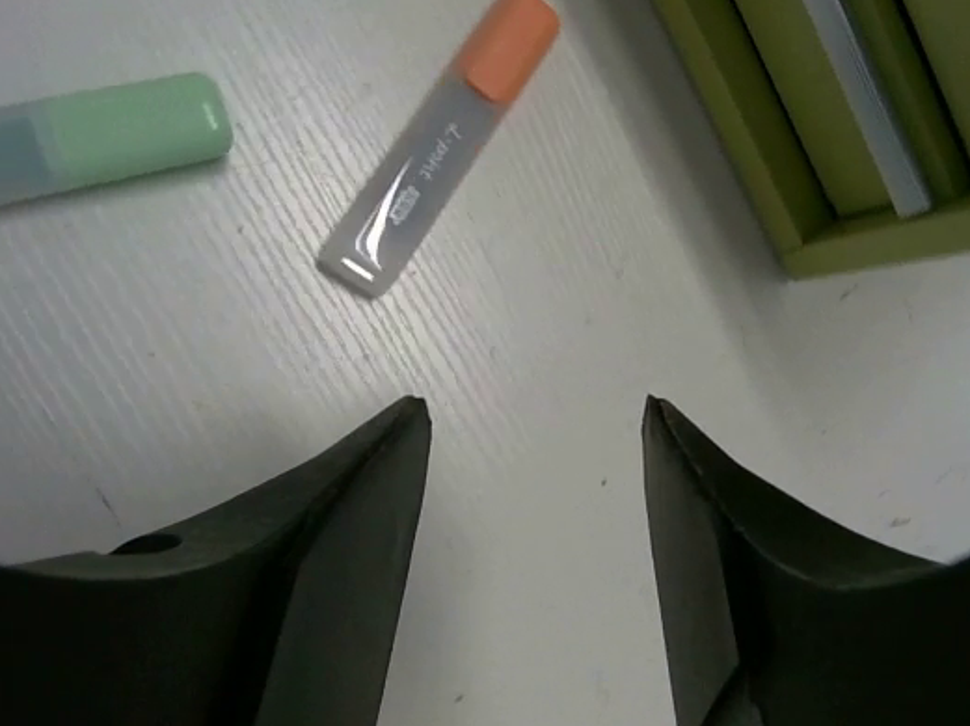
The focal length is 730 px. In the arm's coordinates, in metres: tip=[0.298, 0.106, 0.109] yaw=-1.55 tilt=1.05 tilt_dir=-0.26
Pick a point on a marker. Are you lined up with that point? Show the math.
Marker: at (391, 213)
Spot straight below the gripper: (416, 411)
Error right in the image ~ -0.011 m
Error up in the image ~ 0.063 m
Image right, in the arm's axes = (cos(yaw), sin(yaw)) = (cos(-1.55), sin(-1.55)) = (0.021, -1.000)
Image up, in the arm's axes = (-sin(yaw), cos(yaw)) = (1.000, 0.021)
Move = error right * image right + error up * image up = -0.011 * (0.021, -1.000) + 0.063 * (1.000, 0.021) = (0.063, 0.012) m
Goal = tip + move = (0.298, 0.106) + (0.063, 0.012) = (0.361, 0.118) m
Distance to move = sqrt(0.063**2 + 0.012**2) = 0.064 m
Lined up (within 0.02 m)? 0.064 >= 0.02, so no
